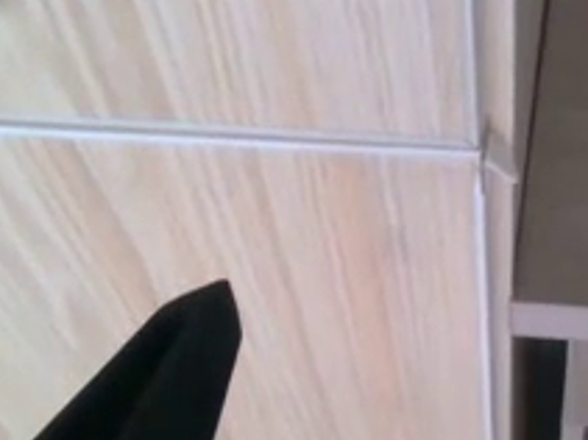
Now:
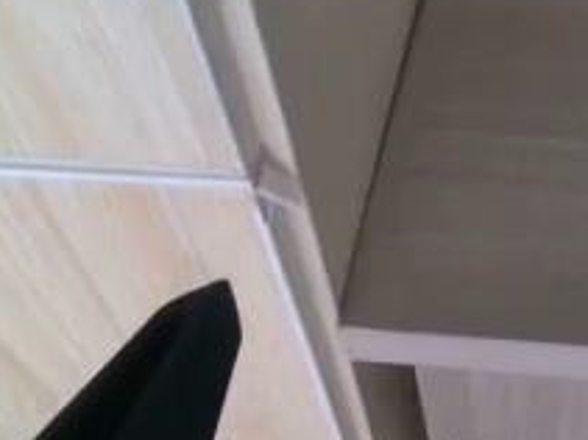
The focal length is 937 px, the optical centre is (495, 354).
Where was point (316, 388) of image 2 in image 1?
[483, 363]
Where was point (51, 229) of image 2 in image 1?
[258, 201]
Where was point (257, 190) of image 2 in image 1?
[483, 161]
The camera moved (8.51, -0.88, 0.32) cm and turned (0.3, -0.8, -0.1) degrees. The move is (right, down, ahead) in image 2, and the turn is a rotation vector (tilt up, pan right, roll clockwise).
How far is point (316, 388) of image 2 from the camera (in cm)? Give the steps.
Match in image 1: (483, 363)
Lens distortion: small
Without the rotation = (483, 363) rotated by (-0.3, 0.8, 0.1) degrees = (496, 368)
Disparity in x = 496 − 316 = 180 px
Pixels from centre = 496 − 495 = 1 px
Depth = (focal length × move right − pixels from centre × move ahead) ÷ disparity = (937 × 8.51 − 1 × 0.32) ÷ 180 = (7973.87 − 0.32) ÷ 180 = 7973.55 ÷ 180 = 44.3 cm
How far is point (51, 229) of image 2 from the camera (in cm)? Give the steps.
Match in image 1: (258, 201)
Lens distortion: small
Without the rotation = (258, 201) rotated by (-0.3, 0.8, 0.1) degrees = (272, 206)
Disparity in x = 272 − 51 = 221 px
Pixels from centre = 272 − 495 = -223 px
Depth = (focal length × move right − pixels from centre × move ahead) ÷ disparity = (937 × 8.51 − (-223) × 0.32) ÷ 221 = (7973.87 − (-71.36)) ÷ 221 = 8045.23 ÷ 221 = 36.4 cm
